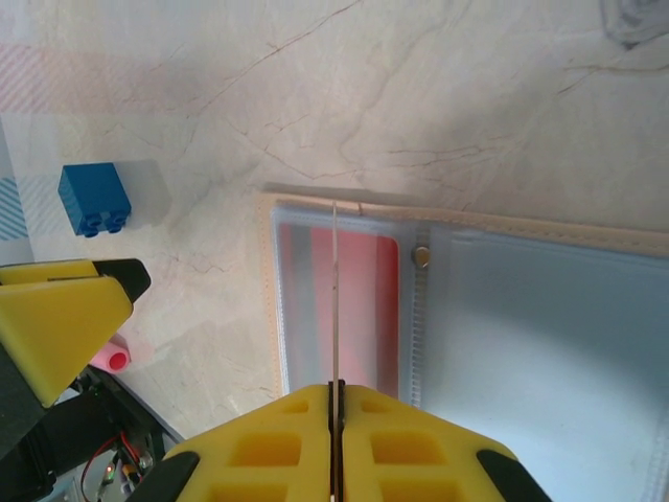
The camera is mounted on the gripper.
Suppose this picture is shown in a mirrored, selfie-style preview. Does the snap stud near (421, 255) appear on the right or left side of the small blue block near (95, 197)?
left
If the snap stud near (421, 255) and the small blue block near (95, 197) are sorted by x with reverse=True, which ends up last, the snap stud near (421, 255) or the small blue block near (95, 197)?
the small blue block
Pulled directly away from the camera, would the snap stud near (421, 255) lead the way ahead of the small blue block near (95, 197)?
no
